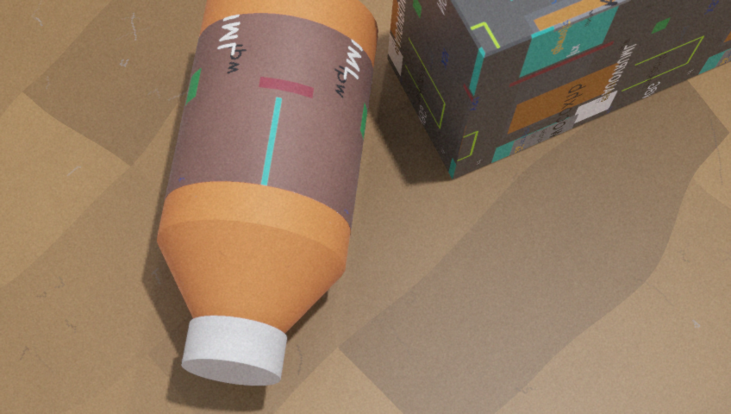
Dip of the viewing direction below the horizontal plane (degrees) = 68
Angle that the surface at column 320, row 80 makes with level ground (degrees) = 30
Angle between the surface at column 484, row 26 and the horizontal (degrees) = 0
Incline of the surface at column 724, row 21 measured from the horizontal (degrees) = 90
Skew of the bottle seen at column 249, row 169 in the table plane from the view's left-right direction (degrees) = 83
